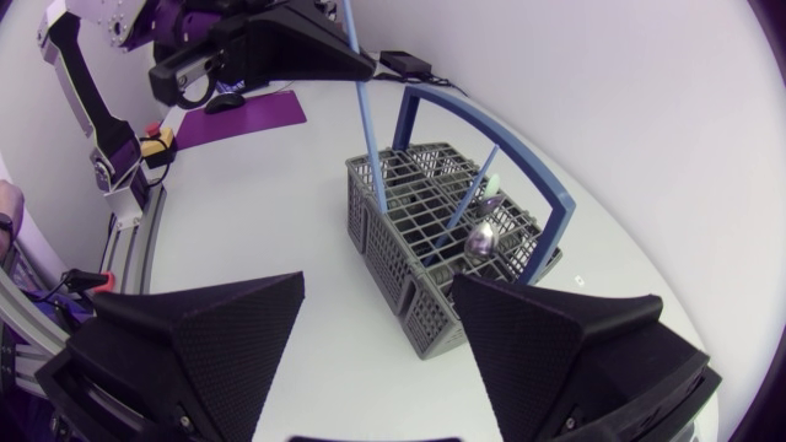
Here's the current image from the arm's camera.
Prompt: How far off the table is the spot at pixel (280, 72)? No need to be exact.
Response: 25 cm.

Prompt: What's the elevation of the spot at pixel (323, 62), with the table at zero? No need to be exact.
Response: 26 cm.

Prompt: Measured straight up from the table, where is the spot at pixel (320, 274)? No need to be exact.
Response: 0 cm.

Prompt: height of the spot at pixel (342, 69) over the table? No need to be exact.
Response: 25 cm.

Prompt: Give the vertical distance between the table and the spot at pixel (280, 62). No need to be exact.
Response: 26 cm.

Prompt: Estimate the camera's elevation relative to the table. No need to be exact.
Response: 30 cm.

